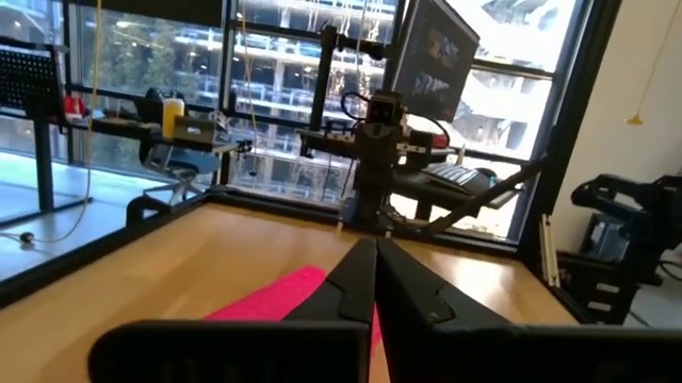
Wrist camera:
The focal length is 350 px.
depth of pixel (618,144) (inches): 87.0
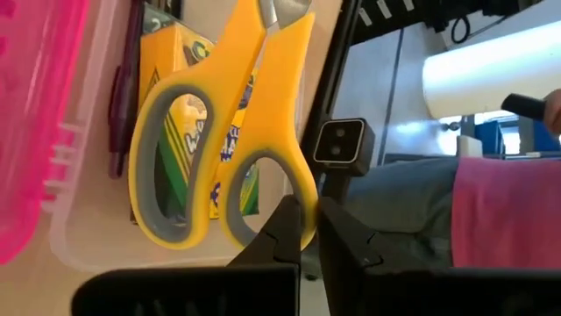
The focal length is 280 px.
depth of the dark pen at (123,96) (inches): 5.7
